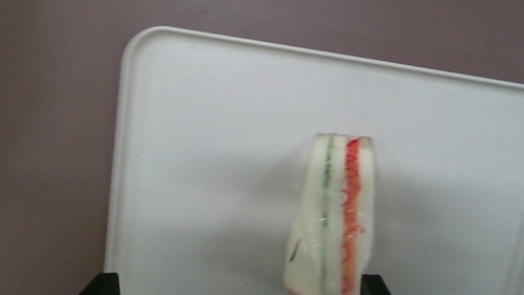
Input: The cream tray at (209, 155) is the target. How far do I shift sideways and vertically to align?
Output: Left 4.4 cm; up 1.3 cm
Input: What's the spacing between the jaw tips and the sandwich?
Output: 14.4 cm
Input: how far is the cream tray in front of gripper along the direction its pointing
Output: 20.3 cm
